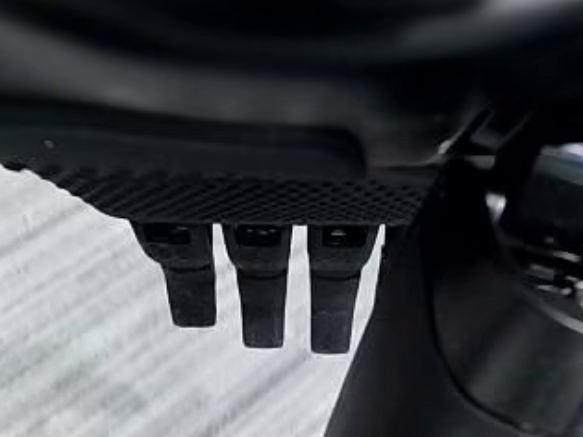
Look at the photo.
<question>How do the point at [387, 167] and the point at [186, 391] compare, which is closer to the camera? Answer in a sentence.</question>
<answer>From the camera's viewpoint, the closer of the point at [387, 167] and the point at [186, 391] is the point at [387, 167].</answer>
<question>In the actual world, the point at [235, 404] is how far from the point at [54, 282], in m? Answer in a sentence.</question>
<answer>Between the point at [235, 404] and the point at [54, 282], the distance is 0.216 meters.</answer>
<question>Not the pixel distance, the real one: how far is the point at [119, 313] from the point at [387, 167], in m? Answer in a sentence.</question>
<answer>distance from the point at [119, 313] to the point at [387, 167] is roughly 0.546 meters</answer>
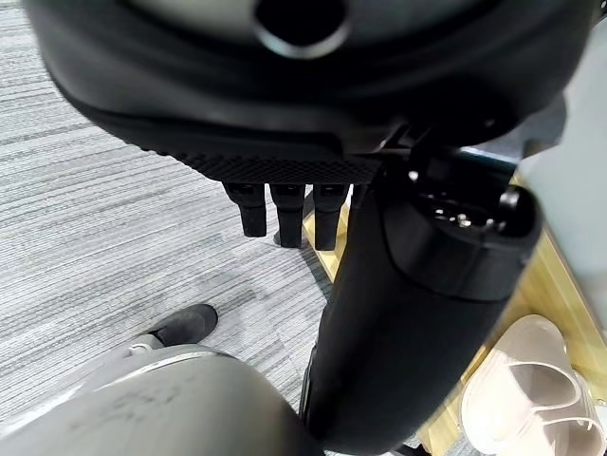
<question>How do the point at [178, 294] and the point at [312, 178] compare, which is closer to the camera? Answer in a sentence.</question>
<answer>From the camera's viewpoint, the closer of the point at [178, 294] and the point at [312, 178] is the point at [312, 178].</answer>
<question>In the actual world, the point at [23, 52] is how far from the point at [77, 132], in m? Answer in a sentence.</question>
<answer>Between the point at [23, 52] and the point at [77, 132], the distance is 0.176 meters.</answer>
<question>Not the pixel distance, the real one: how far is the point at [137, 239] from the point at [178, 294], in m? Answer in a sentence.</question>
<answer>distance from the point at [137, 239] to the point at [178, 294] is roughly 0.123 meters</answer>
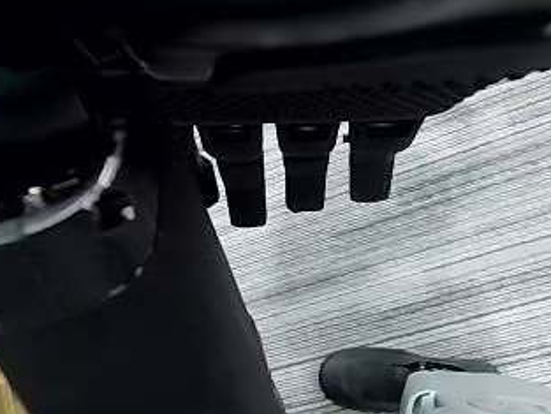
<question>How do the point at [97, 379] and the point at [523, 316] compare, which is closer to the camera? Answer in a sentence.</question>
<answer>From the camera's viewpoint, the closer of the point at [97, 379] and the point at [523, 316] is the point at [97, 379].</answer>
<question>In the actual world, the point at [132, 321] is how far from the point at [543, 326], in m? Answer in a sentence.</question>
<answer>Between the point at [132, 321] and the point at [543, 326], the distance is 0.567 meters.</answer>
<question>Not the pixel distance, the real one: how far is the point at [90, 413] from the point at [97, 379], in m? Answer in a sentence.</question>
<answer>distance from the point at [90, 413] to the point at [97, 379] is roughly 0.006 meters</answer>
